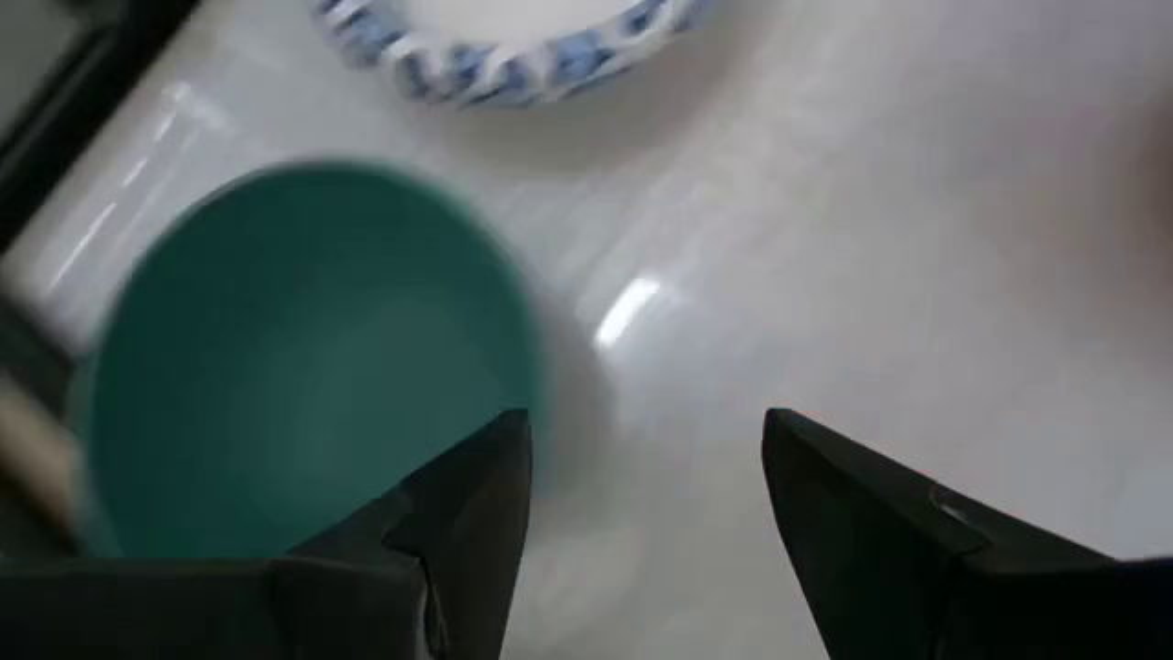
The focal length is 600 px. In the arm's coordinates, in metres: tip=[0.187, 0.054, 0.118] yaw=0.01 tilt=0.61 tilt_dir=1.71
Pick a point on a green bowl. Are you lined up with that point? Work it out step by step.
Green bowl: pixel (294, 349)
Where the gripper would land if lowered straight down: (648, 468)
Error right in the image ≈ -0.148 m
Error up in the image ≈ 0.050 m
Image right, in the arm's axes = (cos(yaw), sin(yaw)) = (cos(0.01), sin(0.01)) = (1.000, 0.010)
Image up, in the arm's axes = (-sin(yaw), cos(yaw)) = (-0.010, 1.000)
Move = error right · image right + error up · image up = -0.148 · (1.000, 0.010) + 0.050 · (-0.010, 1.000) = (-0.148, 0.049) m
Target = tip + move = (0.187, 0.054) + (-0.148, 0.049) = (0.039, 0.103) m
Distance to move = √((-0.148)² + 0.049²) = 0.156 m
Lined up (within 0.02 m)? 0.156 ≥ 0.02, so no
